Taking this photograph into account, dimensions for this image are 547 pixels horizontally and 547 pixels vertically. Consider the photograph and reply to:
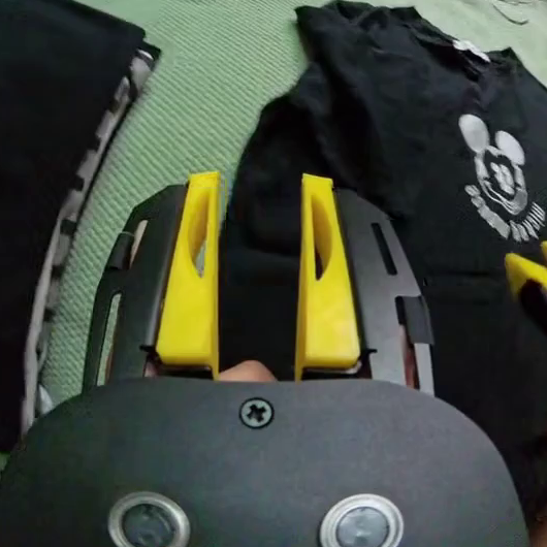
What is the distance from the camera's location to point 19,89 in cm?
13.4

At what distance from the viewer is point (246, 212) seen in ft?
0.78

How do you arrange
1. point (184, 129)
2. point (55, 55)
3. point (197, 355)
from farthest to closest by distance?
point (184, 129), point (55, 55), point (197, 355)

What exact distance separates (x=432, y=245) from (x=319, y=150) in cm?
14.8

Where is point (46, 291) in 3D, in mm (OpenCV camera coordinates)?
(-183, 26, 195)

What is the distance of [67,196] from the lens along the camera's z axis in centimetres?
18.9

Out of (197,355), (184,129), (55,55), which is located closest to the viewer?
(197,355)

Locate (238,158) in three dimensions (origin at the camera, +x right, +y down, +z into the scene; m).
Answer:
(-0.031, -0.103, 0.245)

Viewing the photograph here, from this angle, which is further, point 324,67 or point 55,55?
point 324,67

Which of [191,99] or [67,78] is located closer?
[67,78]

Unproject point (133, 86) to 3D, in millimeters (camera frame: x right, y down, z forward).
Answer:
(-137, -172, 215)

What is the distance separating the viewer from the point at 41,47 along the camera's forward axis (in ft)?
0.45

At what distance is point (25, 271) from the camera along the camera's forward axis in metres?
0.17

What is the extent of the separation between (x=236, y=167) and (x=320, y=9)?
0.833 ft

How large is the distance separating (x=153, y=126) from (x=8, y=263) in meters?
0.18

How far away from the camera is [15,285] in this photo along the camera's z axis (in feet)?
0.53

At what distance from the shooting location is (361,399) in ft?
0.19

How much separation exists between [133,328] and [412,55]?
425mm

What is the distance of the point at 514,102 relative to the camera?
0.30 m

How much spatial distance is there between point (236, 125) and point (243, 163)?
46 millimetres

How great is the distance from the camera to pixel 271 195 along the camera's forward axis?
9.56 inches

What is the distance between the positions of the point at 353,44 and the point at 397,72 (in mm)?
66

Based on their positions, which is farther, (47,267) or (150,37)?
(150,37)
